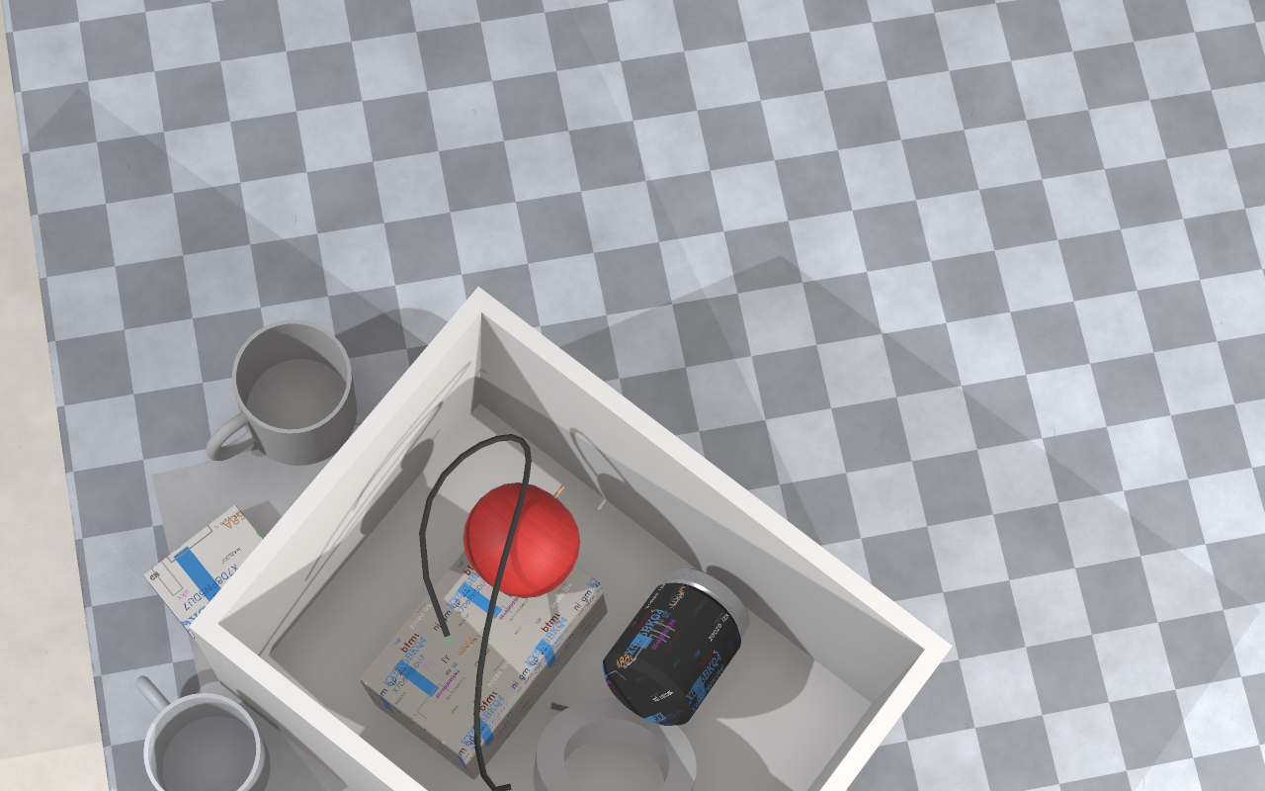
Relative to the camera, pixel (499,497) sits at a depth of 1.67 meters.
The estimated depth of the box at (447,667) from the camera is 1.70 meters.
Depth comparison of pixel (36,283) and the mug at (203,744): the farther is pixel (36,283).
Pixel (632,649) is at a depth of 1.69 meters.
